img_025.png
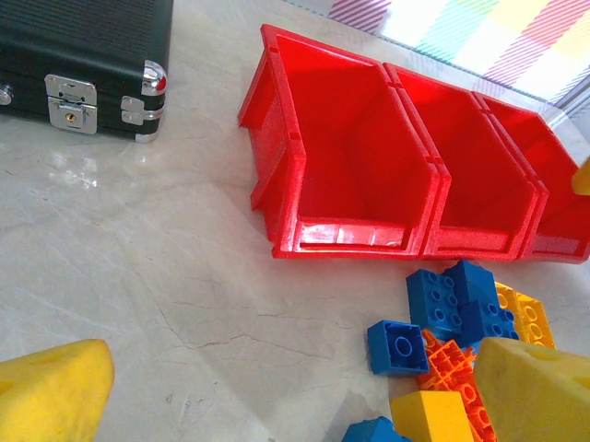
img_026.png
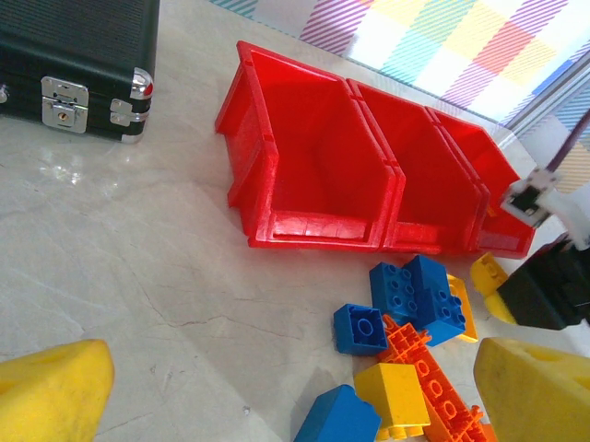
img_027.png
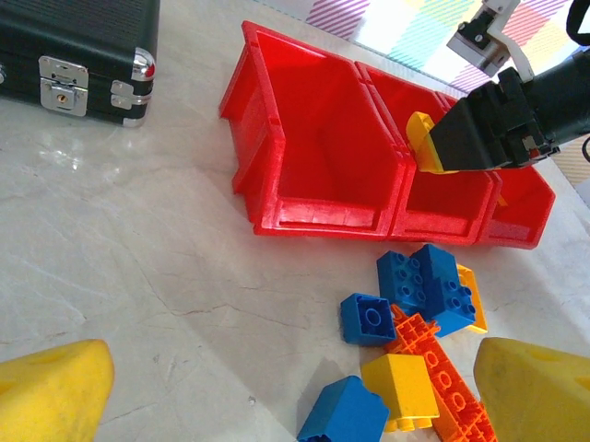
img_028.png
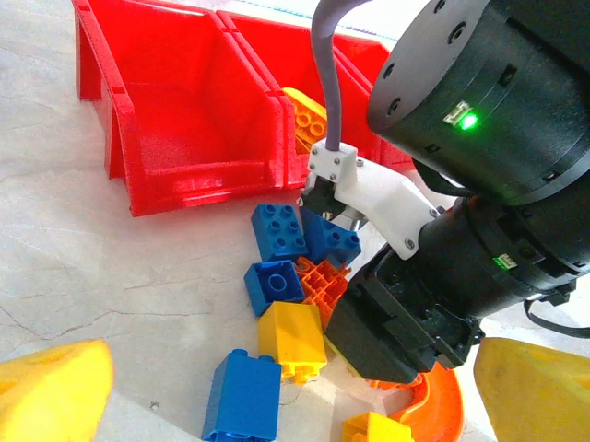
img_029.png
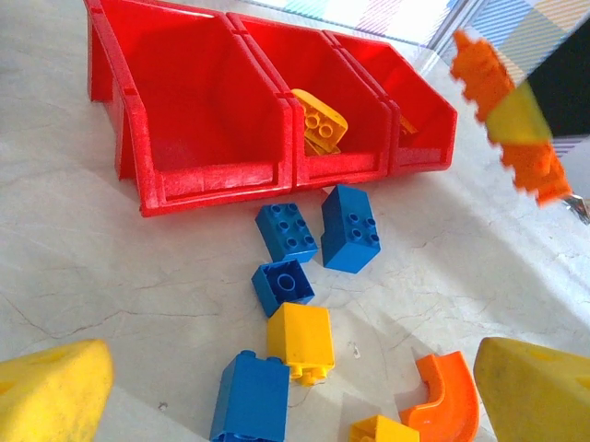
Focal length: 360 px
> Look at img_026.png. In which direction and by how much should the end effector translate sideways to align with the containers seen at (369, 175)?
right 7.0 cm
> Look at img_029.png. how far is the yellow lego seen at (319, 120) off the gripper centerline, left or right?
right 2.8 cm
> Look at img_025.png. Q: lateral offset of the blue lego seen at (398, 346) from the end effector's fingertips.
right 7.4 cm
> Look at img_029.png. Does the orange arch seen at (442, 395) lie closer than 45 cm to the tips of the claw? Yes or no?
yes
